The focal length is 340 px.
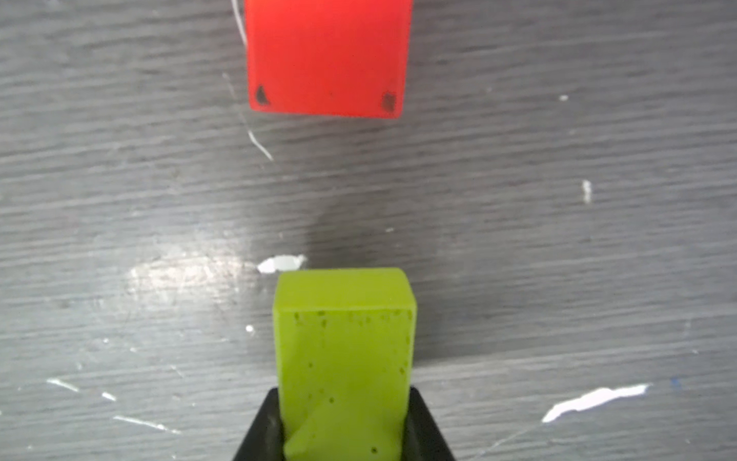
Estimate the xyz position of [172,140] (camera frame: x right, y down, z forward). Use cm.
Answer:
(-4.6, -1.9, 7.6)

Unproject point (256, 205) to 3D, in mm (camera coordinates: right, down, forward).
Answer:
(-28, -6, 83)

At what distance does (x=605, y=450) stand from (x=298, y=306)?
0.12 metres

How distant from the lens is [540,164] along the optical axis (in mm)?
85

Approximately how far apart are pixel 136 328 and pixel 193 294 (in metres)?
0.02

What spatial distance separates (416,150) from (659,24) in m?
0.06

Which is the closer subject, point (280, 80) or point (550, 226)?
point (280, 80)

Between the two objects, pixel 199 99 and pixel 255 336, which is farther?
pixel 255 336

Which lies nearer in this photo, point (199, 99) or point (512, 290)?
point (199, 99)

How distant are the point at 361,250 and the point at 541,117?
0.170 ft

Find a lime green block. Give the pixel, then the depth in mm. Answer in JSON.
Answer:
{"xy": [345, 350], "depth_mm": 74}

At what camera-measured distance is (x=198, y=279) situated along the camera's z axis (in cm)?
9.1

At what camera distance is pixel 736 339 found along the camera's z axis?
0.11 metres

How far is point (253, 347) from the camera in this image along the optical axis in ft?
0.33

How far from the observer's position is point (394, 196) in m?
0.09

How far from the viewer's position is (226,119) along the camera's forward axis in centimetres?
7.5

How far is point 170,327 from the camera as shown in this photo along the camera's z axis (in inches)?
3.80

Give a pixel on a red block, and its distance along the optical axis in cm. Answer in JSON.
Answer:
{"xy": [328, 3], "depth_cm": 5.5}

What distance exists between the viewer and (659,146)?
0.280 ft
